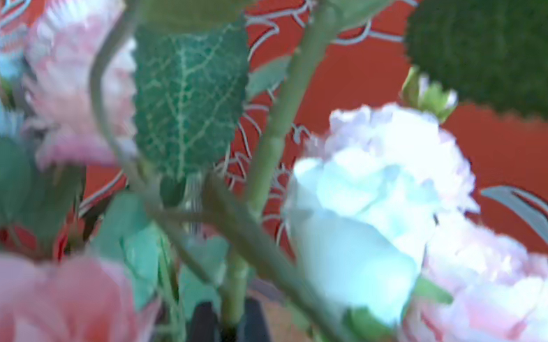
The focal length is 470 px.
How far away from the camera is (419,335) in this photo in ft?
0.582

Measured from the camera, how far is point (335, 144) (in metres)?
0.193

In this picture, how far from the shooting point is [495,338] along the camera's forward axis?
6.55 inches

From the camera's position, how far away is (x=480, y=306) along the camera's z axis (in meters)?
0.172

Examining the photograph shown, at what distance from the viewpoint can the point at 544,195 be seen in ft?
2.013

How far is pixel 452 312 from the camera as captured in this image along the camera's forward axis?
17.4cm

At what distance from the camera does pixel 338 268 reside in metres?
0.170

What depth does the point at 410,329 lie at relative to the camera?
0.587ft

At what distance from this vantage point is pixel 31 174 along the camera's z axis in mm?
175
